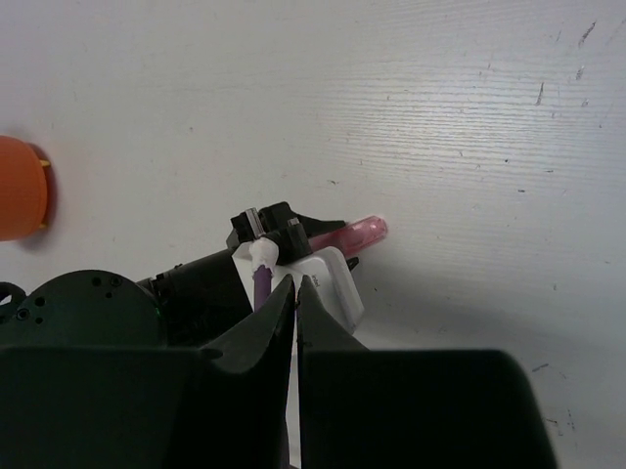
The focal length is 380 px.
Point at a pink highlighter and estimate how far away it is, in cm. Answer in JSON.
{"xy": [366, 232], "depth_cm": 33.0}
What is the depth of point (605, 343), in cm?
26.6
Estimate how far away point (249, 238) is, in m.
0.226
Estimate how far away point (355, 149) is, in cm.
33.5
